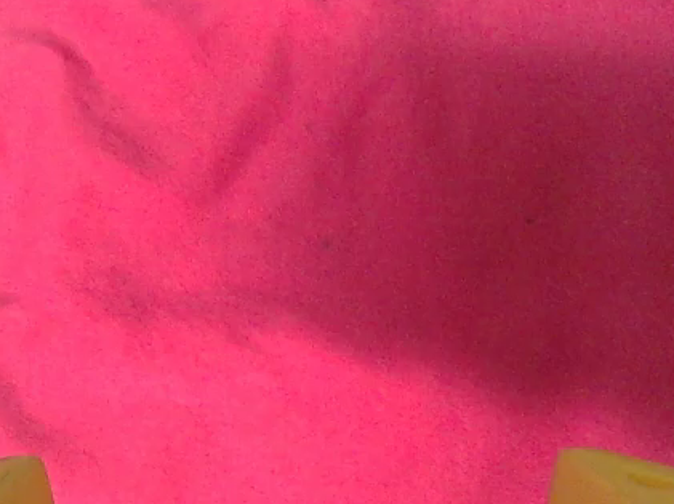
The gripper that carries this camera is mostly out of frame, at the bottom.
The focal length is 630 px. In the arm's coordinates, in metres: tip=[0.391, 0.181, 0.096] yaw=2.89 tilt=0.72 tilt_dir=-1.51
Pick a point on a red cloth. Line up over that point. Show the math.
Red cloth: pixel (258, 181)
Spot straight below the gripper: (376, 442)
Offset right in the image ≈ -0.032 m
Offset up in the image ≈ 0.076 m
Image right, in the arm's axes = (cos(yaw), sin(yaw)) = (cos(2.89), sin(2.89)) = (-0.969, 0.249)
Image up, in the arm's axes = (-sin(yaw), cos(yaw)) = (-0.249, -0.969)
Move = offset right · image right + offset up · image up = -0.032 · (-0.969, 0.249) + 0.076 · (-0.249, -0.969) = (0.012, -0.082) m
Goal = tip + move = (0.391, 0.181) + (0.012, -0.082) = (0.403, 0.099) m
Length of the move = √(0.012² + (-0.082)²) = 0.083 m
Lined up to begin with (within 0.02 m)? 0.083 ≥ 0.02, so no
